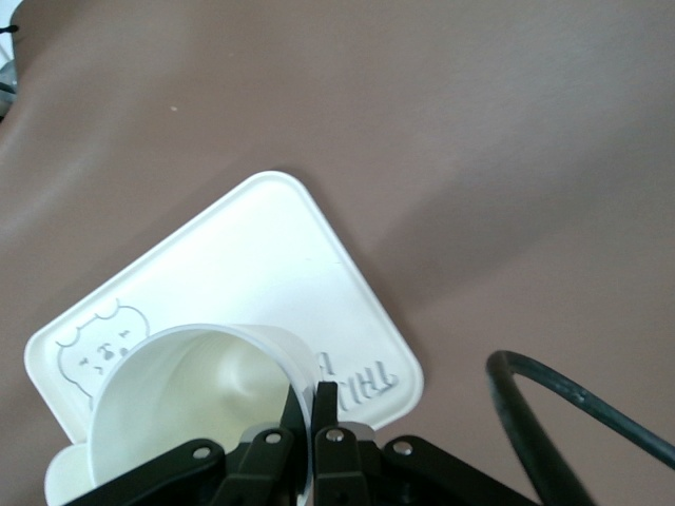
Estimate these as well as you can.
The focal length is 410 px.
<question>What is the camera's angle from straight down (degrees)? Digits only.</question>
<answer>10</answer>
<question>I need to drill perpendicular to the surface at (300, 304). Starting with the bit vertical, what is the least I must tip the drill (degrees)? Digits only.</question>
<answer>1</answer>
